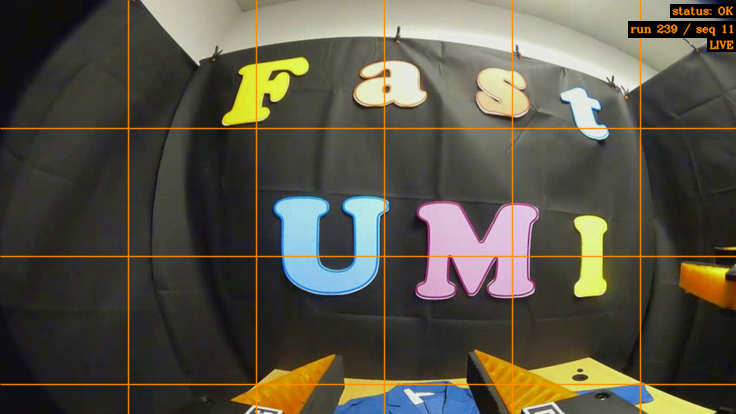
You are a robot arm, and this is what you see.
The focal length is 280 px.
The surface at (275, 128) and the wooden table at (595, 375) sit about 140.9 centimeters from each other.
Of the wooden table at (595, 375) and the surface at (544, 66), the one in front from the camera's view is the wooden table at (595, 375).
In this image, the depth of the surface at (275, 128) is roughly 88.7 centimeters.
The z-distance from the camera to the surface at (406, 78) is 85.3 centimeters.
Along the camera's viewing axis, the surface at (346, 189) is 82.5 centimeters out.
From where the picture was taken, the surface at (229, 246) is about 85.9 centimeters away.
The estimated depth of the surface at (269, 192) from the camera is 85.5 centimeters.
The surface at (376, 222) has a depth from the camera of 79.1 centimeters.
